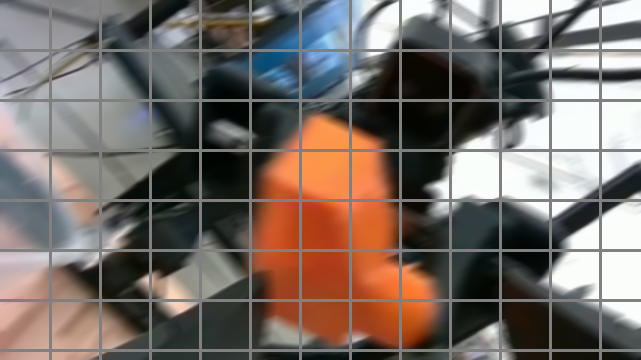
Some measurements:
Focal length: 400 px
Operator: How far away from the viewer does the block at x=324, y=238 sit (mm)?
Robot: From the look of it, the block at x=324, y=238 is 101 mm from the camera.
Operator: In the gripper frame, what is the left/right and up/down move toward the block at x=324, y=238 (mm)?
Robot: You point straight at the block at x=324, y=238 after moving 16 mm to the left and 16 mm up.
